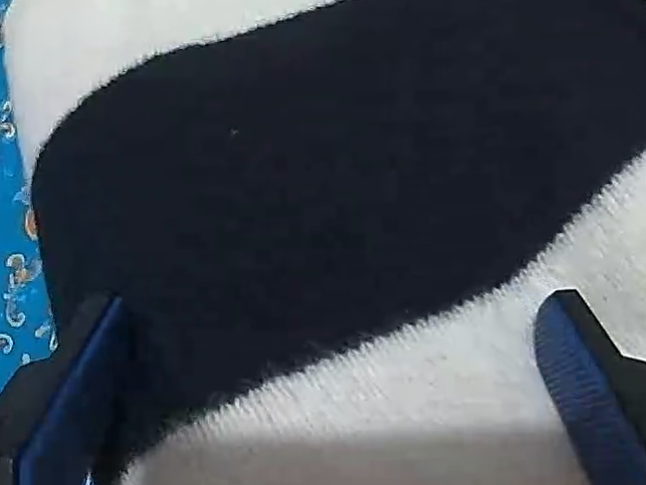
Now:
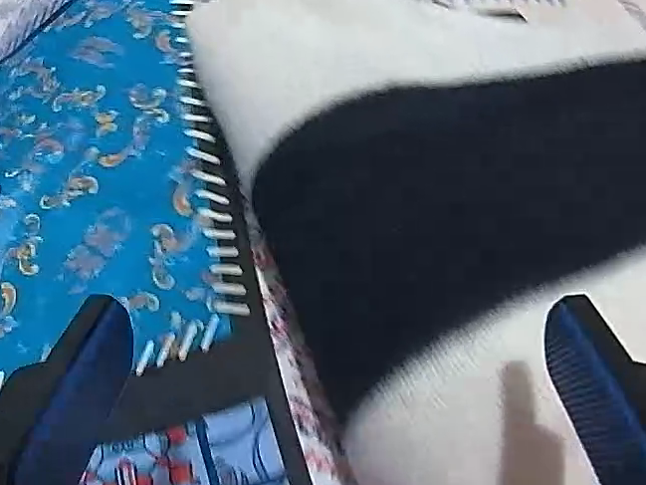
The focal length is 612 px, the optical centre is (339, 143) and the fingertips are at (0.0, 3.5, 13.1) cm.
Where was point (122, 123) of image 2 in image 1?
out of view
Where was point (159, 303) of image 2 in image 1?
[12, 344]
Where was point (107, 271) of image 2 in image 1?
out of view
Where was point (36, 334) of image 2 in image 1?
out of view
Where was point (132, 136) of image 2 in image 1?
out of view
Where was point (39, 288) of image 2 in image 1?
out of view
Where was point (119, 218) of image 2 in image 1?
out of view
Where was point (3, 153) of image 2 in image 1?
out of view
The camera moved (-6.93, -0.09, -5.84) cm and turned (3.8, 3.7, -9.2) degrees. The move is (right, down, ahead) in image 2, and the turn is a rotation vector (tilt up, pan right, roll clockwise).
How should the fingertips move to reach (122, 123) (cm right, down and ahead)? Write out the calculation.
In image 1: out of view, so can't triangulate
Depth ≈ 28.8 cm
Right of the camera ≈ -10.6 cm
Down from the camera ≈ -1.0 cm
From the fingertips = (right, down, depth) − fingertips = (-10.6, -1.0, 28.8) − (0.0, 3.5, 13.1) = (-10.6, -4.5, 15.7) cm
Is that point where the fingertips would close? no
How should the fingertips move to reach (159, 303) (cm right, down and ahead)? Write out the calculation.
In image 1: (12, 344)
Lens distortion: too large to triangulate
Depth ≈ 24.0 cm
Right of the camera ≈ -7.4 cm
Down from the camera ≈ 6.6 cm
From the fingertips = (right, down, depth) − fingertips = (-7.4, 6.6, 24.0) − (0.0, 3.5, 13.1) = (-7.4, 3.1, 10.9) cm
Is that point where the fingertips would close? no
